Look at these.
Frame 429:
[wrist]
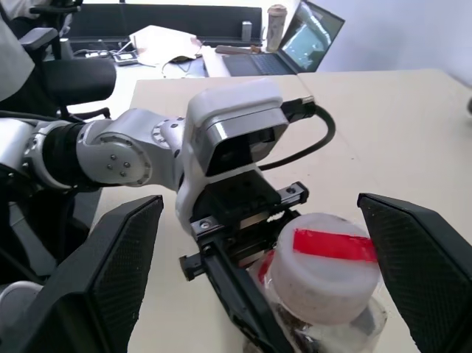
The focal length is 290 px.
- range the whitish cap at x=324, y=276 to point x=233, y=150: 7 cm
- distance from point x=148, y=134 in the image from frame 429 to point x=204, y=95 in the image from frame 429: 11 cm
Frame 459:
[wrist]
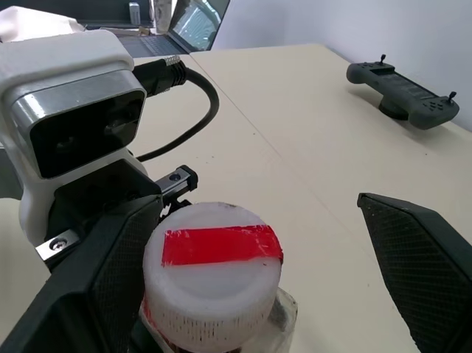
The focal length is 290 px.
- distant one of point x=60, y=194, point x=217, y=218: point x=60, y=194
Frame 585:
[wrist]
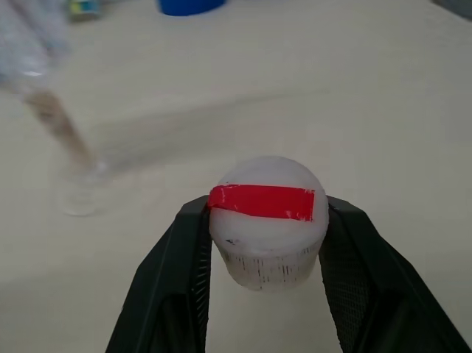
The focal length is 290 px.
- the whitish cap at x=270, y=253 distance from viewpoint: 7 cm
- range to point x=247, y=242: 7 cm
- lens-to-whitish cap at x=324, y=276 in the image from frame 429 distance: 11 cm
